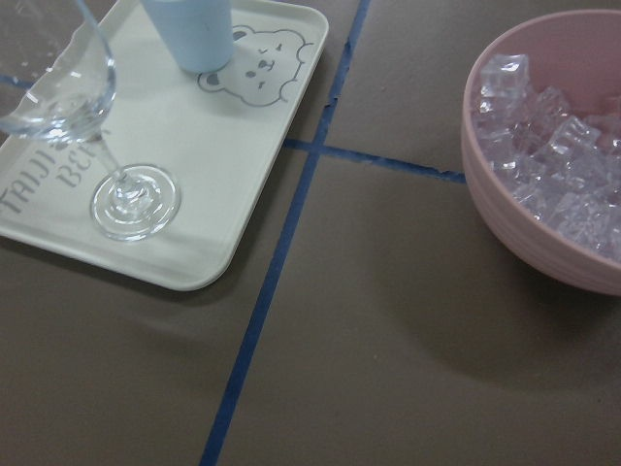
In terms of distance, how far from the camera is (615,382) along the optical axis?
0.936 ft

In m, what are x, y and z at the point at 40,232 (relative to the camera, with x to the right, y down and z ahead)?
(-0.208, -0.002, 0.345)

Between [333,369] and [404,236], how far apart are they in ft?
0.366

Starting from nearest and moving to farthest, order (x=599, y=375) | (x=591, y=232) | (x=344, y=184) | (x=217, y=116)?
(x=591, y=232)
(x=599, y=375)
(x=344, y=184)
(x=217, y=116)

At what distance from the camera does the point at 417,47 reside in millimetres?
430

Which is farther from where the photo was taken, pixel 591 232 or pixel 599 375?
pixel 599 375

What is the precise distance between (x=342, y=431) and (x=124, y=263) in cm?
19.2

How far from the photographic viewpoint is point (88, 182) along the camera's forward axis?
36.8cm

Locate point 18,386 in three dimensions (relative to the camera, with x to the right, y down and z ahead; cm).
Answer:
(-19.2, 9.9, 29.5)

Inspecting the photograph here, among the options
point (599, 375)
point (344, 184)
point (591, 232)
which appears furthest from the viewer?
point (344, 184)

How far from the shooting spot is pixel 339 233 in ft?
1.118

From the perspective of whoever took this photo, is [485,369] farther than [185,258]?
No

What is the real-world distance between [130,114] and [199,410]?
263mm

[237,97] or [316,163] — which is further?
[237,97]

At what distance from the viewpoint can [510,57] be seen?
297 mm

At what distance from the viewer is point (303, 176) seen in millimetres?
366

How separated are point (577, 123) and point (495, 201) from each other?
0.382 ft

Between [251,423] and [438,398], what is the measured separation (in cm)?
11.8

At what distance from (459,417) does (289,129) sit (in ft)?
0.842

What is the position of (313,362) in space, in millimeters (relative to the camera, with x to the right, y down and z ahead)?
(2, 84, 297)

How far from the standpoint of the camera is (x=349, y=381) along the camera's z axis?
291 millimetres

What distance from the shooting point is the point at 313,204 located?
0.354 m

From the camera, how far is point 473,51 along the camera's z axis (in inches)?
16.72
